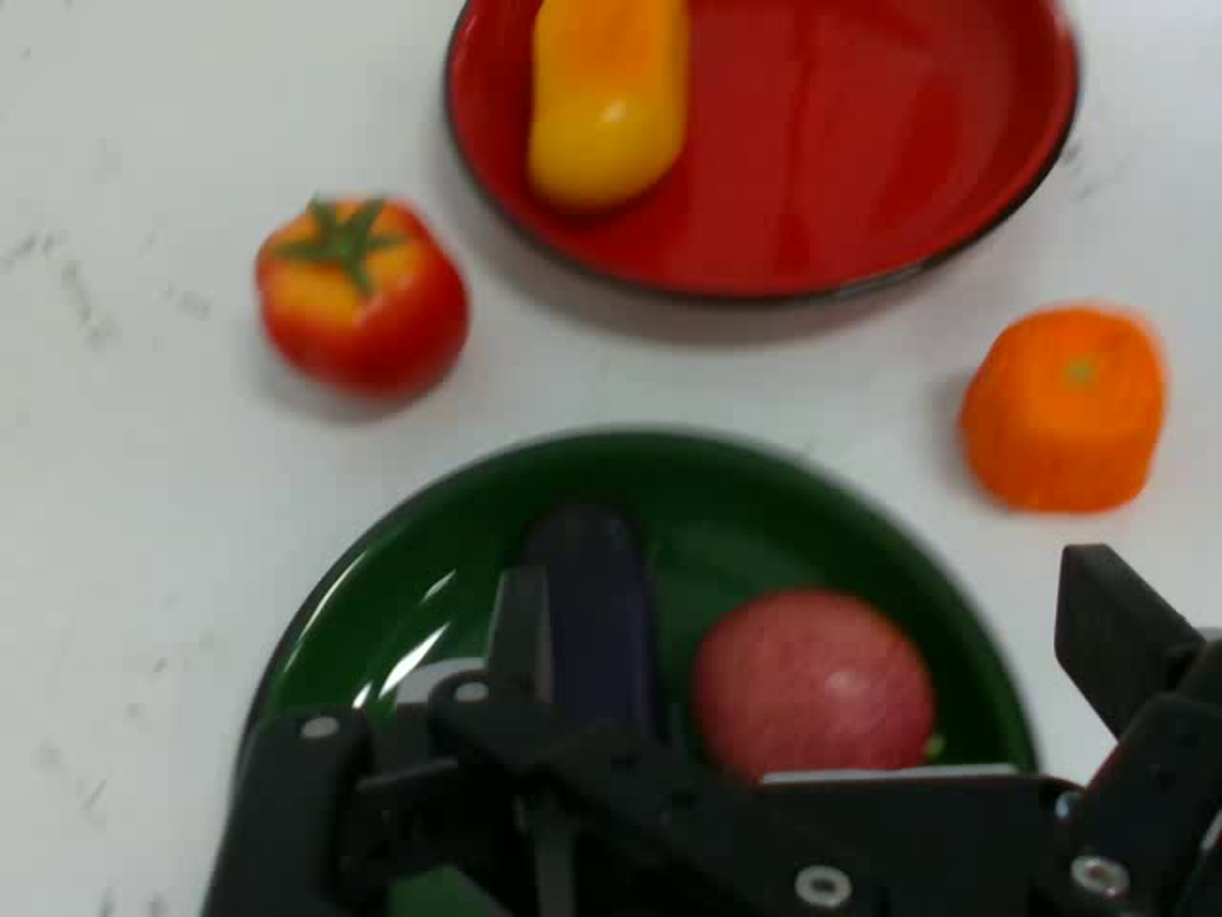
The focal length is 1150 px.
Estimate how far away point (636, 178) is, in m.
0.411
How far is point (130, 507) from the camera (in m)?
0.389
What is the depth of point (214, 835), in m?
0.335
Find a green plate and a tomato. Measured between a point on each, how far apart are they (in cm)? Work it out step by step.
Green plate: at (739, 524), depth: about 35.4 cm
Tomato: at (363, 295), depth: about 35.7 cm
Gap across the image: about 13.6 cm
Depth gap = 35.7 - 35.4 = 0.3 cm
Straight-line distance = sqrt(gap across the image^2 + depth gap^2) = sqrt(13.6^2 + 0.3^2) = 13.6 cm
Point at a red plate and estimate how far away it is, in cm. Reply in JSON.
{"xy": [867, 134], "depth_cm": 44.5}
